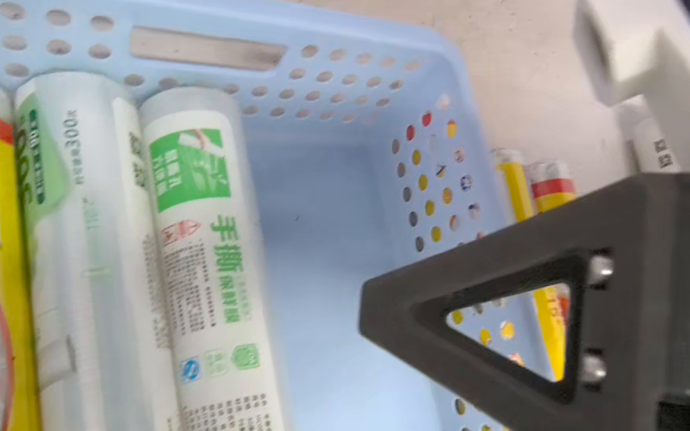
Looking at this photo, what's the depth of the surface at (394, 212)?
The camera is 32.7 cm from the surface at (394, 212).
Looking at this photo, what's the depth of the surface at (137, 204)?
The camera is 22.4 cm from the surface at (137, 204).
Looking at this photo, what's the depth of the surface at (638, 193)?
The camera is 12.2 cm from the surface at (638, 193).
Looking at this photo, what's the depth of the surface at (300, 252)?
The camera is 29.7 cm from the surface at (300, 252).
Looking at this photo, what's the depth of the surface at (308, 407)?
The camera is 26.6 cm from the surface at (308, 407).
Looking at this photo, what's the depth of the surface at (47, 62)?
The camera is 22.4 cm from the surface at (47, 62).
